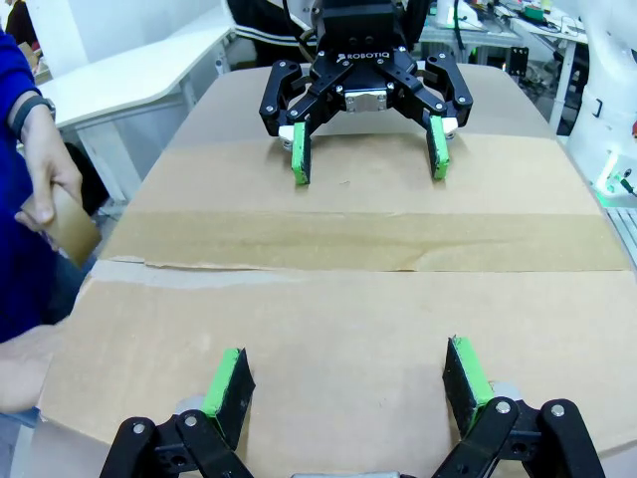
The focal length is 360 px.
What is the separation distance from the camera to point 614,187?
48.6 centimetres

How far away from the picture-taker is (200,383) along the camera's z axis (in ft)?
0.501

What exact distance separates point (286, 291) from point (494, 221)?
0.136m

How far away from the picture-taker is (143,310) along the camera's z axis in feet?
0.602

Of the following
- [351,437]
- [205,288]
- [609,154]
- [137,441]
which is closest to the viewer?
[137,441]

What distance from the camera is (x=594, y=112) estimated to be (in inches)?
18.24

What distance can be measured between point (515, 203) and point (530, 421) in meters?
0.174

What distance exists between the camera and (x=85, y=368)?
157 millimetres

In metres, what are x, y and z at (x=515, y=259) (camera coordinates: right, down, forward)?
(0.118, 0.007, 0.186)

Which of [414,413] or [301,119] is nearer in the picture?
[414,413]

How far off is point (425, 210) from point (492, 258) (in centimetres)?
5.4

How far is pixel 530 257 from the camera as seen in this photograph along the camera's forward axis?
18.6 cm

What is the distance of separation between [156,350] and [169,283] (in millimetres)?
43

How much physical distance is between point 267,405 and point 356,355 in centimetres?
4.6

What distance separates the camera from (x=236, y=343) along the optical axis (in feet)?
0.545

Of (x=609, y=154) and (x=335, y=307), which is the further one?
(x=609, y=154)

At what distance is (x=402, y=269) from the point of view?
0.189 meters

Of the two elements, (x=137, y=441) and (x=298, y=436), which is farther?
(x=298, y=436)

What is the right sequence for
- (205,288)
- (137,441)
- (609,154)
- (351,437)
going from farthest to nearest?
(609,154) > (205,288) > (351,437) > (137,441)

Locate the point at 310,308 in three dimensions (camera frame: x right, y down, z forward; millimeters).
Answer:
(0, 31, 178)

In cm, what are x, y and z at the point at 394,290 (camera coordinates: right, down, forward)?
(4.3, 2.2, 18.1)

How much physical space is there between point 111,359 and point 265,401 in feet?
0.279

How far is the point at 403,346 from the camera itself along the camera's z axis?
15.9 centimetres
